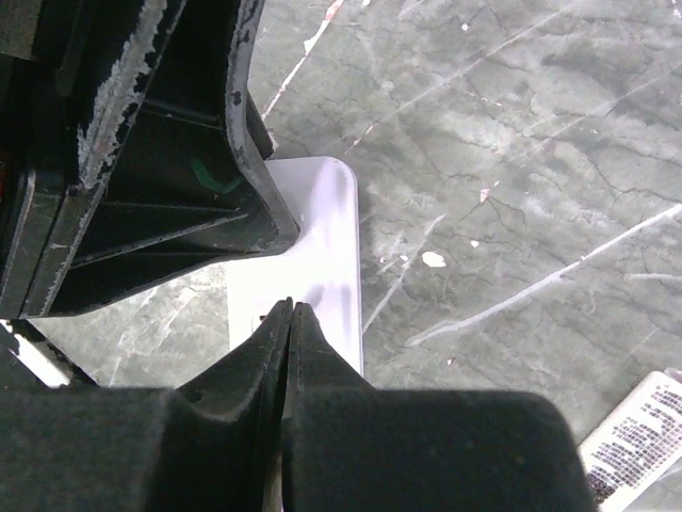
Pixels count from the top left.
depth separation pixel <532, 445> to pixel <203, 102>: 4.2 cm
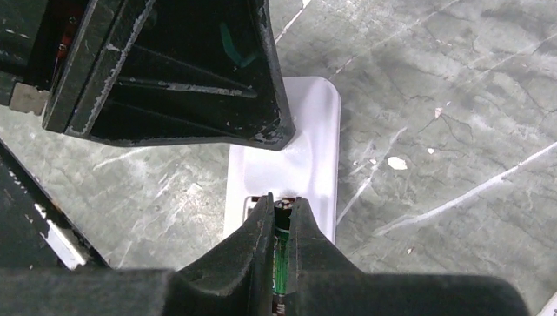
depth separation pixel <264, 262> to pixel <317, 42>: 9.8 cm
